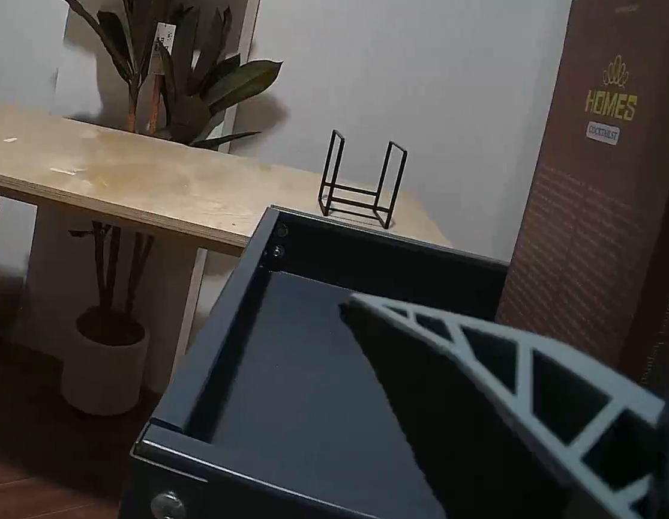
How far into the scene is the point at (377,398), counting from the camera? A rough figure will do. 38 centimetres.
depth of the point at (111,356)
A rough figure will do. 145 centimetres.
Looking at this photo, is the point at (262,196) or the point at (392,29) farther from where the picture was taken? The point at (392,29).
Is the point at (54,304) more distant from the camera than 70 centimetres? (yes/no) Yes.
